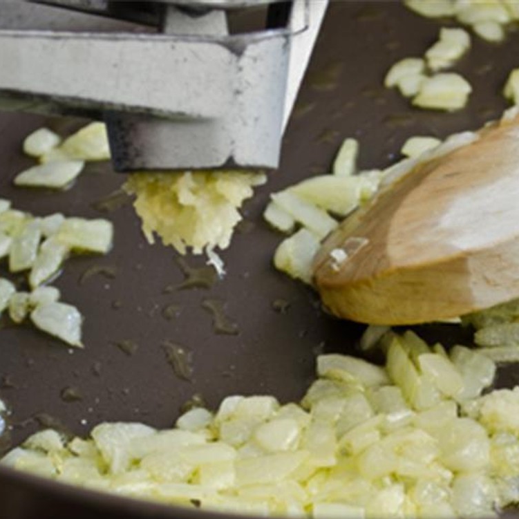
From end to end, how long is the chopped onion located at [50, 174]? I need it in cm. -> 1.4
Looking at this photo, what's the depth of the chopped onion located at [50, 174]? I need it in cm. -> 43.1
